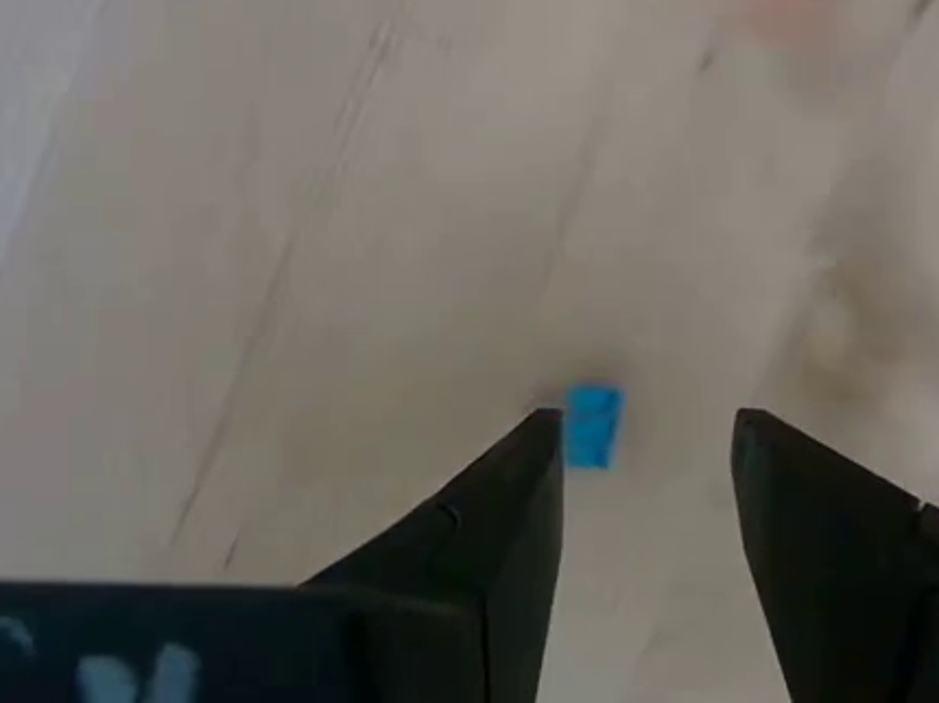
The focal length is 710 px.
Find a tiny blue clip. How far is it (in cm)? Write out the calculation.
Pixel: (595, 424)
Endpoints: (595, 383), (595, 470)
Apparent size = 470 - 383 = 87 px
Actual size: about 1.8 cm
Depth = focal length * actual size / apparent size = 710 * 1.8 / 87 = 14.7 cm
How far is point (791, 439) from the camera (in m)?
0.091
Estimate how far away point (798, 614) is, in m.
0.080
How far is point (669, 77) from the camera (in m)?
0.142
